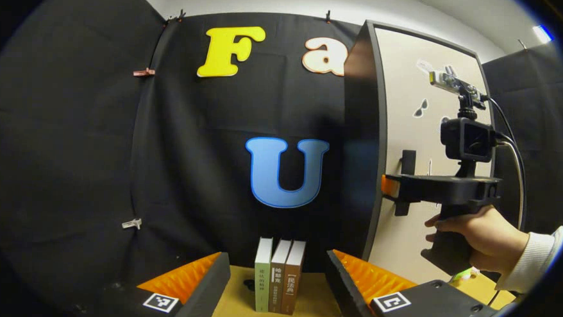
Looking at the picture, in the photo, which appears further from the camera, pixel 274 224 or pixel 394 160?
pixel 274 224

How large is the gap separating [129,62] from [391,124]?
0.904 m

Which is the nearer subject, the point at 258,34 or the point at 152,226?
the point at 152,226

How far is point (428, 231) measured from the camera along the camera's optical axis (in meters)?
0.369

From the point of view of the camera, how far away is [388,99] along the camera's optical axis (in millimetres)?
369

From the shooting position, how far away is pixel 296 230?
78.9 centimetres

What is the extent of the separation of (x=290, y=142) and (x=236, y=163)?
23.1 cm

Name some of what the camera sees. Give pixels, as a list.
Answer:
- black cloth wall [79, 135]

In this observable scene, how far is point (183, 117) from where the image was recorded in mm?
723

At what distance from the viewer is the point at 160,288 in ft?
0.264

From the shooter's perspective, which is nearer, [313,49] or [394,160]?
[394,160]

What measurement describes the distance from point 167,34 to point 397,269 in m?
1.336

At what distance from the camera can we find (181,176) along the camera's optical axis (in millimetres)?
726

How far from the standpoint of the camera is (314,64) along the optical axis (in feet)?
2.621

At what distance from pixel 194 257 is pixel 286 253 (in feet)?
1.621

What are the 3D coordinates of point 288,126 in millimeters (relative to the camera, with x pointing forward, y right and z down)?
(801, 30, -145)

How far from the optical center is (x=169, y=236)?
701mm

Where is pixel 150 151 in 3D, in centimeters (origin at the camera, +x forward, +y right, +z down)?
(68.5, -51.2, -3.2)
